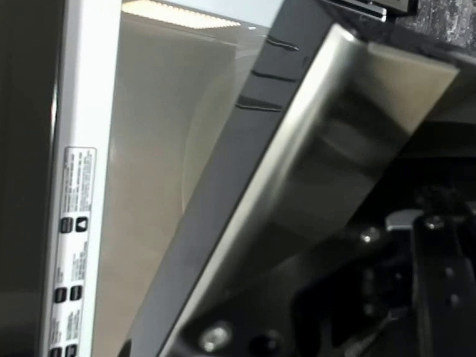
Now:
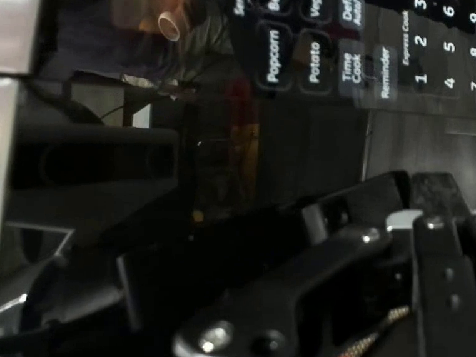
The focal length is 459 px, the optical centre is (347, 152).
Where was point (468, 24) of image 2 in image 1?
out of view
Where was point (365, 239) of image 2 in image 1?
on the gripper
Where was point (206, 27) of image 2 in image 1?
out of view
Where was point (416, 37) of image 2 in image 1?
out of view
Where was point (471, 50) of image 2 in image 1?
out of view
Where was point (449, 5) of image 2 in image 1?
out of view
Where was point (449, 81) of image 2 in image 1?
out of view
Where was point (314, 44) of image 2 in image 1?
out of view
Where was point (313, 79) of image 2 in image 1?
out of view
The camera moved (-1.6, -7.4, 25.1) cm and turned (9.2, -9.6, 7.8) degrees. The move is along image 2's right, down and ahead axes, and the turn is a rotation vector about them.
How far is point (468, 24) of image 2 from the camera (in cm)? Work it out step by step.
Same point in image 1: out of view, so can't triangulate
Estimated depth ≈ 20.5 cm
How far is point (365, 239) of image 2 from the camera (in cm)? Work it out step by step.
Same point in image 1: it moves with the camera, so can't triangulate
Estimated depth ≈ 11.7 cm
